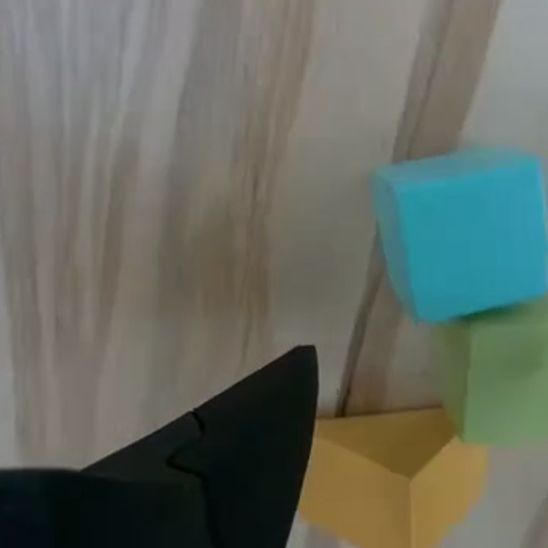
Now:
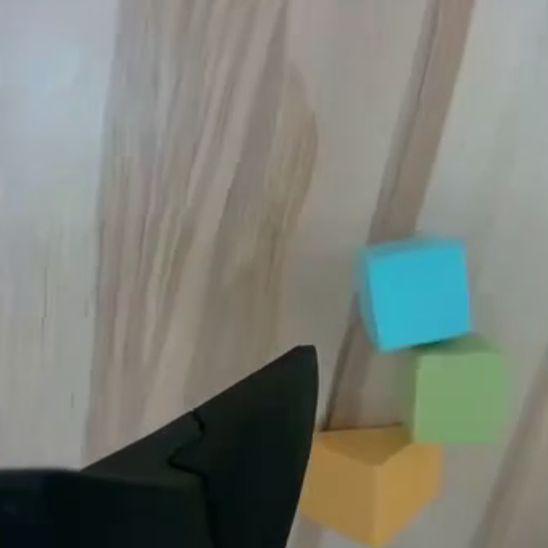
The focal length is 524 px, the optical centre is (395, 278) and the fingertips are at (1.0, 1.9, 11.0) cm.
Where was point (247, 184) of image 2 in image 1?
[210, 76]
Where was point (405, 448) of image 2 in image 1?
[444, 450]
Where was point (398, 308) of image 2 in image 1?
[444, 260]
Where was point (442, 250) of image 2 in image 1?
[505, 170]
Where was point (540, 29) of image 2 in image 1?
out of view
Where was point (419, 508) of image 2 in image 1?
[464, 514]
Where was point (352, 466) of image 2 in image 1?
[377, 474]
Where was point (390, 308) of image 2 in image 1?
[432, 261]
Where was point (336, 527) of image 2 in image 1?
[356, 546]
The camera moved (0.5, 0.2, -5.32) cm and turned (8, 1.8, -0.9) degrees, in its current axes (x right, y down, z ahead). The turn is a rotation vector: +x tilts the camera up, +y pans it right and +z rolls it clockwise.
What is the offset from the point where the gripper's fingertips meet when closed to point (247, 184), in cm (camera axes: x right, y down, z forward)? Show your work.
In image 1: (210, 76)
Lens distortion: small
Without the rotation = (210, 76) rotated by (-8, -1.8, 0.9) degrees = (202, 152)
Parallax in x = 202 - 247 = -45 px
Pixels from centre = 202 - 395 = -193 px
Depth = (focal length × move right - pixels from centre × move ahead) / parallax = (524 × 0.5 - (-193) × (-5.32)) / (-45) = (262 - 1026.76) / (-45) = -764.76 / (-45) = 17.0 cm
Right of the camera = (x - centre x) × depth / focal length = (247 - 395) × 17.0 / 524 = -4.8 cm
Down from the camera = (y - centre y) × depth / focal length = (184 - 278) × 17.0 / 524 = -3.0 cm
Offset = (right, down, depth) - fingertips = (-4.8, -3.0, 17.0) - (1.0, 1.9, 11.0) = (-5.8, -4.9, 6.0) cm
Would the fingertips close on that exact spot? no
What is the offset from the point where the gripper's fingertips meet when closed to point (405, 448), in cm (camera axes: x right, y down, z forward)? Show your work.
In image 1: (444, 450)
Lens distortion: small
Without the rotation = (444, 450) rotated by (-8, -1.8, 0.9) degrees = (426, 536)
Parallax in y = 536 - 448 = 88 px
Pixels from centre = 536 - 278 = 258 px
Depth = (focal length × move down - pixels from centre × move ahead) / parallax = (524 × 0.2 - 258 × (-5.32)) / 88 = (104.8 - (-1372.56)) / 88 = 1477.36 / 88 = 16.8 cm
Right of the camera = (x - centre x) × depth / focal length = (405 - 395) × 16.8 / 524 = 0.3 cm
Down from the camera = (y - centre y) × depth / focal length = (448 - 278) × 16.8 / 524 = 5.5 cm
Offset = (right, down, depth) - fingertips = (0.3, 5.5, 16.8) - (1.0, 1.9, 11.0) = (-0.7, 3.6, 5.8) cm
Would the fingertips close on that exact spot? no
